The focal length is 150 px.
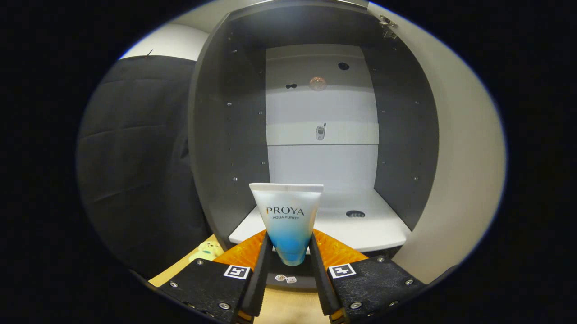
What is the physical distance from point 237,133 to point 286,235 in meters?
0.240

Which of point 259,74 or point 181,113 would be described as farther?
point 181,113

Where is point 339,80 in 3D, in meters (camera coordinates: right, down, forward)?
(0.144, -0.304, 0.357)

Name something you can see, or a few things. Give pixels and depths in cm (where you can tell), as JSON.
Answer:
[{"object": "dark cabinet", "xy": [225, 134], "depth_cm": 23.0}, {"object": "white back panel", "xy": [322, 108], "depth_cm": 38.9}, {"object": "light wooden tabletop", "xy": [288, 310]}, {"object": "white-to-blue cosmetic tube", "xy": [288, 220], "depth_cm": 10.0}]

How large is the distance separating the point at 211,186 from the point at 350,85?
461 millimetres

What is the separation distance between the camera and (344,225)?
255 mm

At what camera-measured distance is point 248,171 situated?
320 millimetres

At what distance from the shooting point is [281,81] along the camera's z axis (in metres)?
0.389

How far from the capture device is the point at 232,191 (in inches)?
10.05

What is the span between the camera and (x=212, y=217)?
7.56 inches

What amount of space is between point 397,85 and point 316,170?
1.150 feet

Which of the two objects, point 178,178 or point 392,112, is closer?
point 392,112

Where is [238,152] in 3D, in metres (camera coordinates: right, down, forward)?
(-0.107, -0.035, 0.277)

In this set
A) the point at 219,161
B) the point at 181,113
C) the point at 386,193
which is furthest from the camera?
the point at 181,113

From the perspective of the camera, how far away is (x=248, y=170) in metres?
0.323

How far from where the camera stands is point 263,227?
10.41 inches

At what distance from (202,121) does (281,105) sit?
0.293 metres

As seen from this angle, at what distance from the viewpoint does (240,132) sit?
0.282 m
